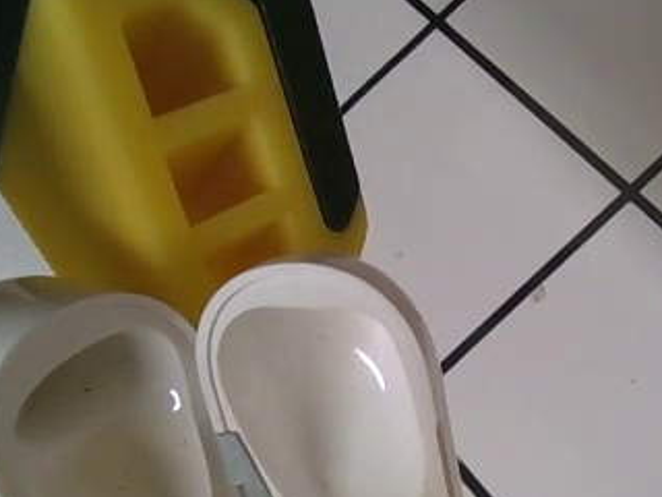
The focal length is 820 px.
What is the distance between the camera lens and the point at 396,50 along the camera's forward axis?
0.308 m

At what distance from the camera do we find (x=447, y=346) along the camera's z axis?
0.263 m

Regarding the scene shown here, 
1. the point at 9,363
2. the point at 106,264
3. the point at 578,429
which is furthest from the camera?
the point at 578,429

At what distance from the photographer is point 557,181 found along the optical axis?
0.875ft

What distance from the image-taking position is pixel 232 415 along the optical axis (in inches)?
3.09

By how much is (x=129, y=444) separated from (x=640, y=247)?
8.13 inches

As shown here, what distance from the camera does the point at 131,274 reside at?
0.284 ft

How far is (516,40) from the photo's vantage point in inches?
11.42

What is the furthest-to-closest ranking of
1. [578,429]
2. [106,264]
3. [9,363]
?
1. [578,429]
2. [106,264]
3. [9,363]

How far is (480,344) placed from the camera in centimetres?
25.9

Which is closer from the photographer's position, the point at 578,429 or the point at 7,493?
the point at 7,493

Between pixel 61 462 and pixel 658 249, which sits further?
pixel 658 249

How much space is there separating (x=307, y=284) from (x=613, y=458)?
0.190 metres

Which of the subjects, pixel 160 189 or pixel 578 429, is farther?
pixel 578 429

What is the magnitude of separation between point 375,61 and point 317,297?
0.250 metres

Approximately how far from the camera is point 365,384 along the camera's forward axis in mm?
77

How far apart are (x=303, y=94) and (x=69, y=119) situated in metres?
0.023

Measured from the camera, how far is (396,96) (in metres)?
0.302

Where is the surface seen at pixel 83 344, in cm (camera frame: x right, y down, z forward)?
(-2.1, 0.8, 7.3)

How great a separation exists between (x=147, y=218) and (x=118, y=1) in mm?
20

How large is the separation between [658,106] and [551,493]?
13.1 cm

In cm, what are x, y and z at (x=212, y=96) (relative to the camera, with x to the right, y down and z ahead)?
(-1.2, -1.6, 8.9)

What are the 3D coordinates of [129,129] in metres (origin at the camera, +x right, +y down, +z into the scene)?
(-0.018, -0.011, 0.080)
